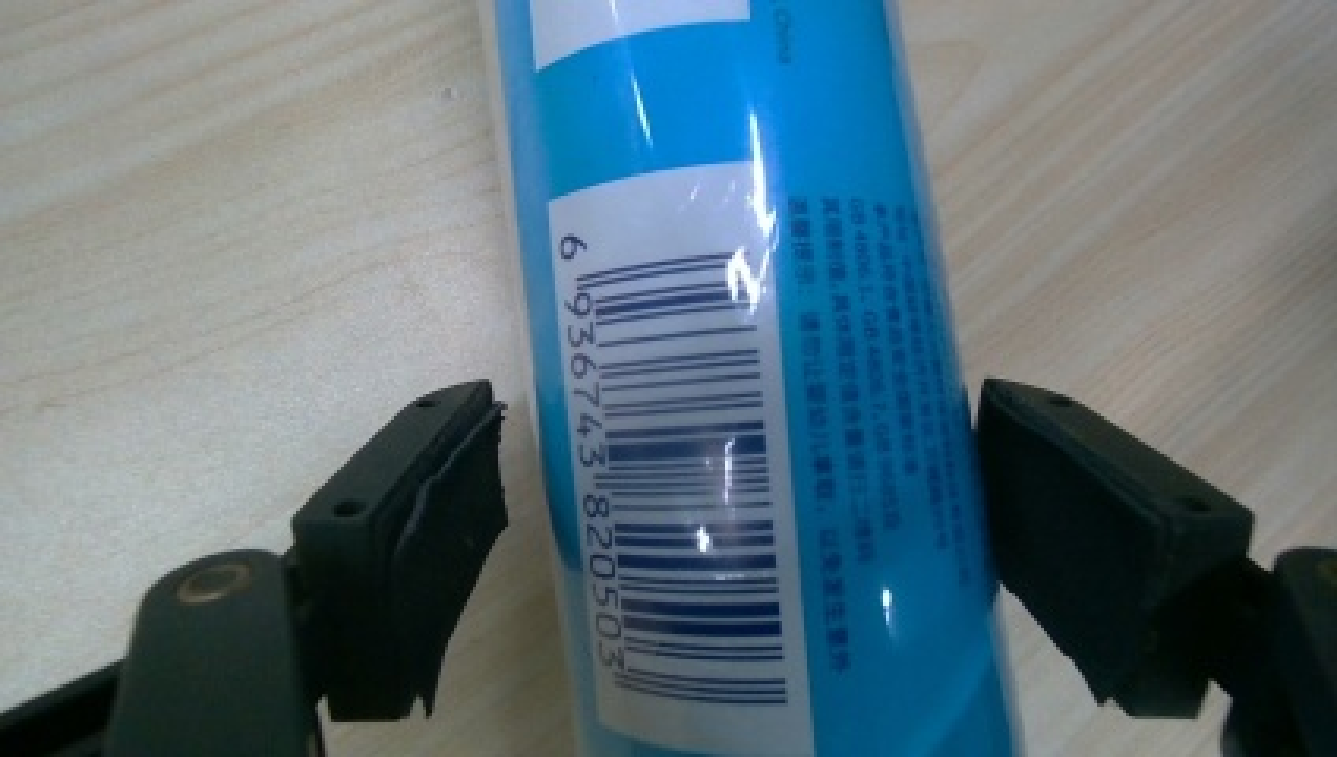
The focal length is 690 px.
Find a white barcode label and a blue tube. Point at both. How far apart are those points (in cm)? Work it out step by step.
White barcode label: pixel (660, 234), depth: about 7.2 cm
Blue tube: pixel (777, 585), depth: about 6.9 cm
Difference in the image plane: about 3.8 cm
Depth difference = 7.2 - 6.9 = 0.3 cm
Straight-line distance = sqrt(difference in the image plane^2 + depth difference^2) = sqrt(3.8^2 + 0.3^2) = 3.8 cm
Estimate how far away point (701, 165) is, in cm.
7.2
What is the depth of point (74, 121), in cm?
10.8
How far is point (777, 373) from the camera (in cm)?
7.0
